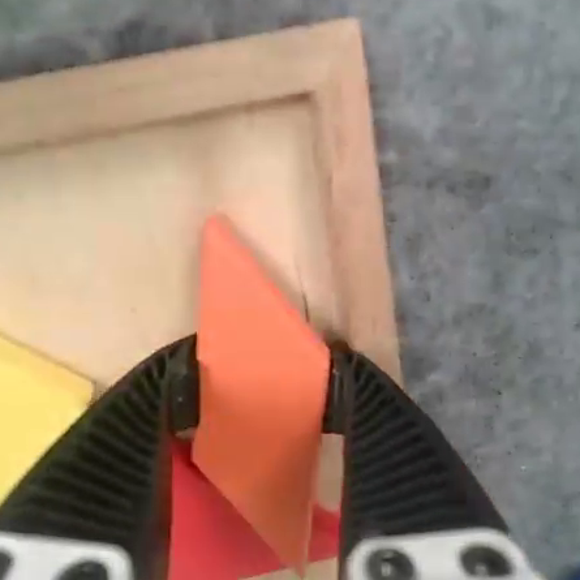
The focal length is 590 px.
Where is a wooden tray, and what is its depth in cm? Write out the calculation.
Location: (42, 202)
Edge pixels: (102, 66), (136, 361)
Apparent size = √((136 − 102)² + (361 − 66)²) = 297 px
Physical size ≈ 5.5 cm
Distance = focal length × physical size / apparent size = 590 × 5.5 / 297 = 10.9 cm
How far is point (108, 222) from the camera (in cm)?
10.7
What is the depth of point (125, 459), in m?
0.092
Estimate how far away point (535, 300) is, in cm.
12.8
